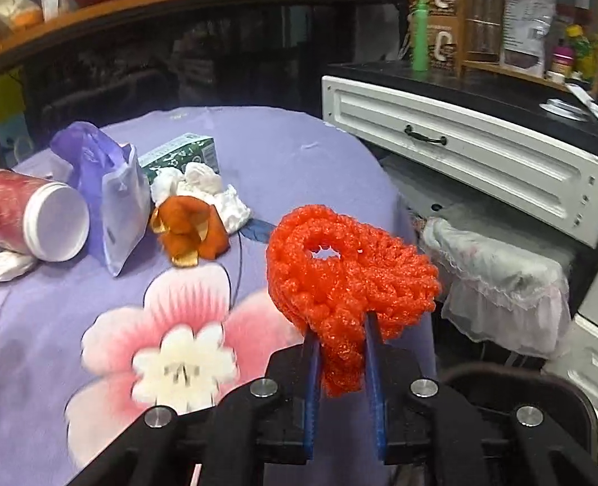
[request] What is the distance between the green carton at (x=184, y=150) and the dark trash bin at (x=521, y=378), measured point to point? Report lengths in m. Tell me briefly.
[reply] 0.432 meters or so.
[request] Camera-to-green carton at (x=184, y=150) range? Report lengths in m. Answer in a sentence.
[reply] That's 0.320 meters.
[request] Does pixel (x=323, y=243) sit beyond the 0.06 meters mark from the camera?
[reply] Yes.
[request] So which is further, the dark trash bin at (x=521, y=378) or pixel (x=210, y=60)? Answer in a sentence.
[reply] Pixel (x=210, y=60) is deeper.
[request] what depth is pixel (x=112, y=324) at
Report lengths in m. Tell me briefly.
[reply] 0.200 meters.
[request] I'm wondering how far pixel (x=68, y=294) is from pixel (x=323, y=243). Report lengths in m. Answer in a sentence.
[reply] My estimate is 0.219 meters.
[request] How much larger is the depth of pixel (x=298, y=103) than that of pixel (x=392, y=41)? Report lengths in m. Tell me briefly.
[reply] Roughly 0.480 meters.
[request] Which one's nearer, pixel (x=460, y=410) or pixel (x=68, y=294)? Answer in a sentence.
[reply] That would be pixel (x=460, y=410).
